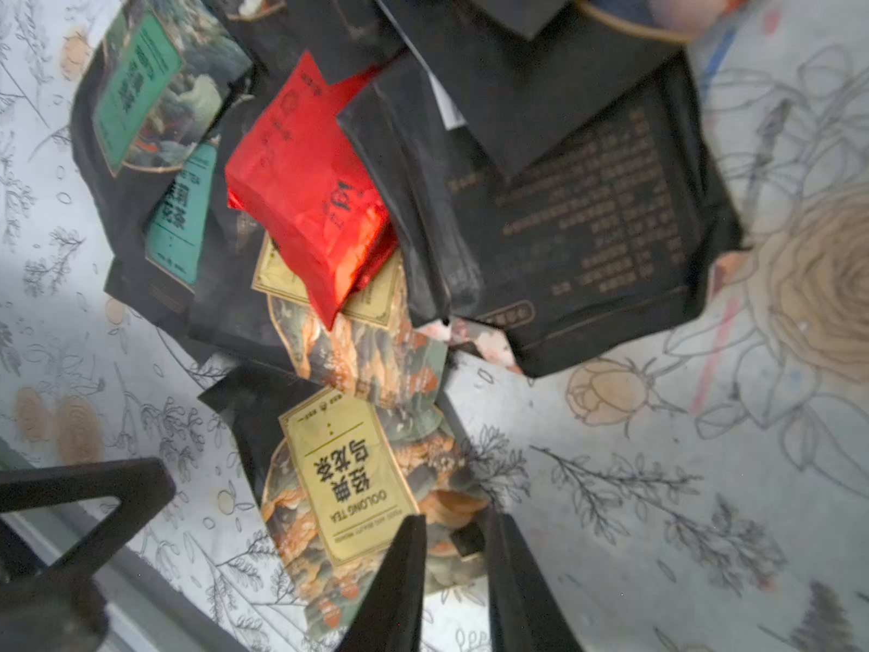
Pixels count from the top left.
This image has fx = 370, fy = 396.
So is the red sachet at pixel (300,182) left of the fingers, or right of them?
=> left
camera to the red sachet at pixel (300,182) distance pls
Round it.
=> 9 cm
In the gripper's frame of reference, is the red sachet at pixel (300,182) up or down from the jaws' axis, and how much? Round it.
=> up 8 cm
